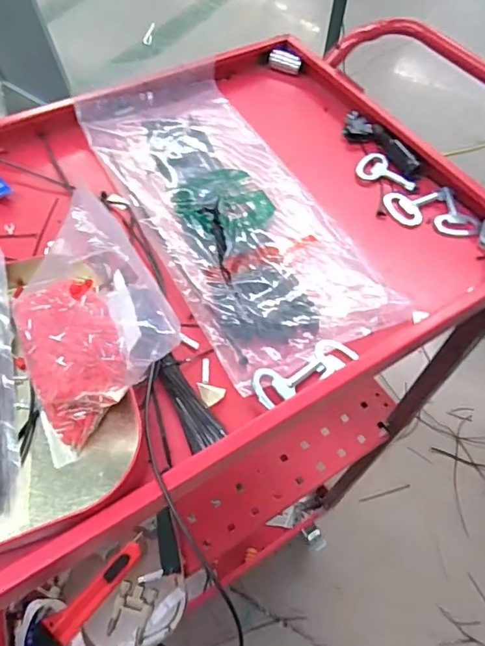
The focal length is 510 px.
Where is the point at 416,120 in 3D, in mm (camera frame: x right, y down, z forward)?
(752, -876, 2225)

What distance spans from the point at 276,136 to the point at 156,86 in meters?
0.15

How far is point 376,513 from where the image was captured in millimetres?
1272

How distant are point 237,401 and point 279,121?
36.1 cm

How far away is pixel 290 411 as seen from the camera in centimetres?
36.1

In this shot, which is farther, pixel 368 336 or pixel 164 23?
pixel 164 23

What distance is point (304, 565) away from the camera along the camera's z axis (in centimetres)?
120.4

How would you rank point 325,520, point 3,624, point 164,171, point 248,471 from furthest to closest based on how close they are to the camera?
point 325,520 → point 248,471 → point 3,624 → point 164,171

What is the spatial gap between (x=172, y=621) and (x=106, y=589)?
0.285ft

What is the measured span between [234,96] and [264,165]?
0.455 feet

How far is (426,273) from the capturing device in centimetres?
46.9

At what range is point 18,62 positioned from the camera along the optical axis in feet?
6.99

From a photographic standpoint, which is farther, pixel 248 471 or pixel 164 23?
pixel 164 23

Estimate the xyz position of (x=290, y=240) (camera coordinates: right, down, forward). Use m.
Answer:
(0.045, -0.076, 0.474)

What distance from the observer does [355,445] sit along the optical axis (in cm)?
74.4

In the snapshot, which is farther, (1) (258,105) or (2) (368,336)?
(1) (258,105)

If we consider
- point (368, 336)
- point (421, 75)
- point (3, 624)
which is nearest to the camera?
point (368, 336)

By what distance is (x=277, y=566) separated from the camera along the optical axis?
47.03 inches

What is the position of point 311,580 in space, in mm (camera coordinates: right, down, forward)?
(158, 596, 1189)

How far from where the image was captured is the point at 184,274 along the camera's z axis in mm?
440

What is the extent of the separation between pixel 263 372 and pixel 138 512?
134 mm

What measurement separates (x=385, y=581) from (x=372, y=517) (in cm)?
14.1

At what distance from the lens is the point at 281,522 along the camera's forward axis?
114.9 cm
